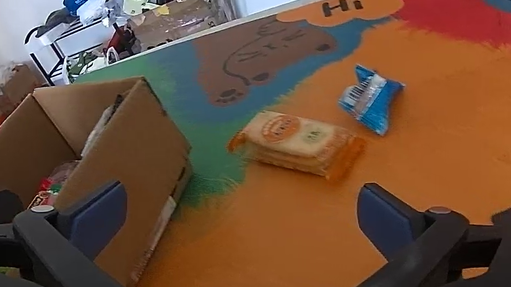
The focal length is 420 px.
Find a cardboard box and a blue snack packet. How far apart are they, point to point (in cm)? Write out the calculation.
Cardboard box: at (143, 151), depth ~ 28.5 cm
Blue snack packet: at (367, 101), depth ~ 30.5 cm
Gap in the image plane ~ 16.8 cm
Depth gap = 30.5 - 28.5 = 2.0 cm
Total distance = sqrt(gap in the image plane**2 + depth gap**2) = sqrt(16.8**2 + 2.0**2) = 16.9 cm
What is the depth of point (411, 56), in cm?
36.4
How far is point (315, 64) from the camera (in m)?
0.41
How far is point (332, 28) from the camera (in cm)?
45.9
